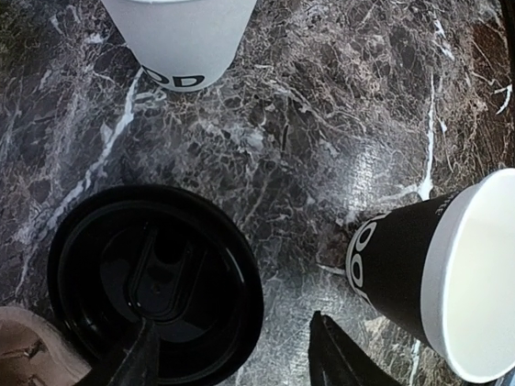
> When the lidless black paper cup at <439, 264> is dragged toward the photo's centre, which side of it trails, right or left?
Right.
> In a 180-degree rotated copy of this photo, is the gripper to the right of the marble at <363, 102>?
Yes.
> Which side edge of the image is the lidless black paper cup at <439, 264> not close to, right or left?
Left.
